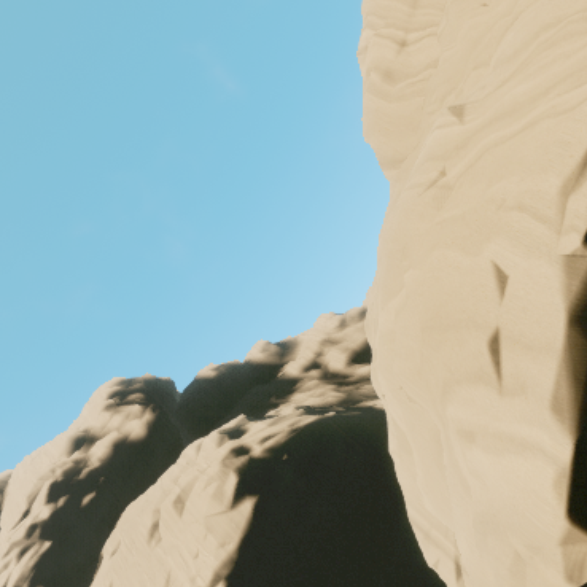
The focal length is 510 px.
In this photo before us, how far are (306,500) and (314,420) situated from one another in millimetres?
8961

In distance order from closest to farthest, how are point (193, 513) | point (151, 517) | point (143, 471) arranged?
point (193, 513), point (151, 517), point (143, 471)

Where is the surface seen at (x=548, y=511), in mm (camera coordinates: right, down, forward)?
(4670, 4011, 9280)

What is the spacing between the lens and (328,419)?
57.1m

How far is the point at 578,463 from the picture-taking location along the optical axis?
898 centimetres

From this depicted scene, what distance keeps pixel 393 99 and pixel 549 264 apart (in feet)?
50.0

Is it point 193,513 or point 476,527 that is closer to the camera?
point 476,527

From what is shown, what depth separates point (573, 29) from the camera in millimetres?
10628

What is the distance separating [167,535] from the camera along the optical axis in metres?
49.4

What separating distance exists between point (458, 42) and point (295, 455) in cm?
4288

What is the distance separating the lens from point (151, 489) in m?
57.1

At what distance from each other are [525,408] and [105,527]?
64.3 meters

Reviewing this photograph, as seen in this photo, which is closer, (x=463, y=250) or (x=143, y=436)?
(x=463, y=250)

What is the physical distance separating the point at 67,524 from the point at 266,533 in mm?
29347

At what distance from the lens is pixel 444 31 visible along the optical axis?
19.2 meters

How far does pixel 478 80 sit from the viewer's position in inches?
614

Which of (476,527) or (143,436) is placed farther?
(143,436)

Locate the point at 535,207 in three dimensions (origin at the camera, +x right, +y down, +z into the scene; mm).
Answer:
(4462, -1575, 9437)

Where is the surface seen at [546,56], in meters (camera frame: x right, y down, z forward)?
(5.36, -5.01, 10.89)

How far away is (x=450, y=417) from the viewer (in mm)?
11169

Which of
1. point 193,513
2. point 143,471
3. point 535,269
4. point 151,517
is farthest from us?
point 143,471

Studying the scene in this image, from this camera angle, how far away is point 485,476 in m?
10.6

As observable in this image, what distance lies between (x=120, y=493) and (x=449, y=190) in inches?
2535
